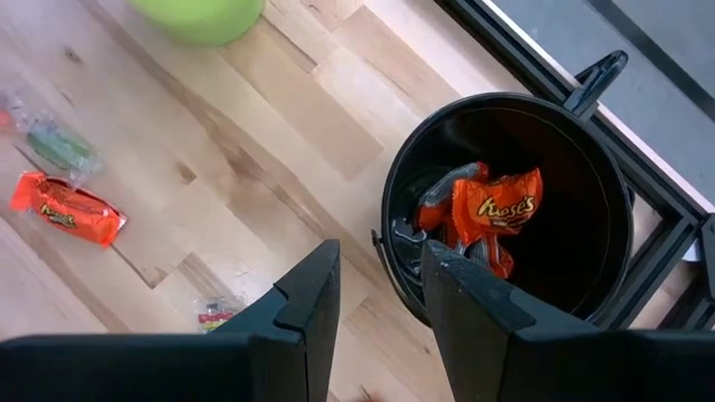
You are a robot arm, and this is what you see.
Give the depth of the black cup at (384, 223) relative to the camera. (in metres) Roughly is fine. About 0.19 metres
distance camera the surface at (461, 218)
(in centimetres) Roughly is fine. About 27 centimetres
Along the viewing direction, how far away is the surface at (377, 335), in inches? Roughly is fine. About 12 inches
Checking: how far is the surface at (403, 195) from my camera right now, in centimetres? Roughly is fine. About 31 centimetres
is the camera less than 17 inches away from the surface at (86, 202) Yes
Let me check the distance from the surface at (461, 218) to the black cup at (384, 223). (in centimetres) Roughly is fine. About 10 centimetres
